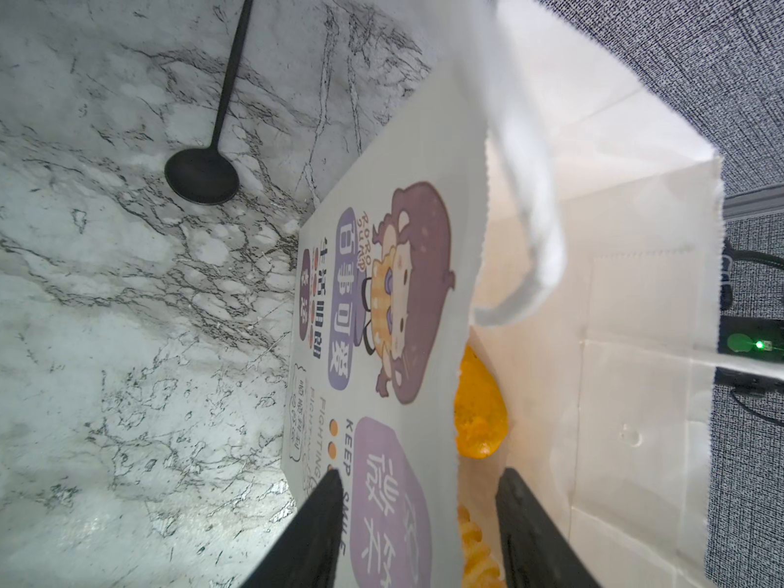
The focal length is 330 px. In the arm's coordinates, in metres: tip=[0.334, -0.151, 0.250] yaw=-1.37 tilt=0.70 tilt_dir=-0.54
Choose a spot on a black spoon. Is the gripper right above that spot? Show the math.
Black spoon: at (202, 175)
Where the gripper would land: (354, 435)
Offset right in the picture ≈ -0.064 m
Offset up in the picture ≈ 0.150 m
Picture right, in the arm's axes = (cos(yaw), sin(yaw)) = (cos(-1.37), sin(-1.37)) = (0.199, -0.980)
Picture up, in the arm's axes = (-sin(yaw), cos(yaw)) = (0.980, 0.199)
Move = offset right × picture right + offset up × picture up = -0.064 × (0.199, -0.980) + 0.150 × (0.980, 0.199) = (0.134, 0.093) m
Goal = tip + move = (0.334, -0.151) + (0.134, 0.093) = (0.468, -0.058) m
Length of the move = √(0.134² + 0.093²) = 0.163 m
Lined up (within 0.02 m)? 0.163 ≥ 0.02, so no
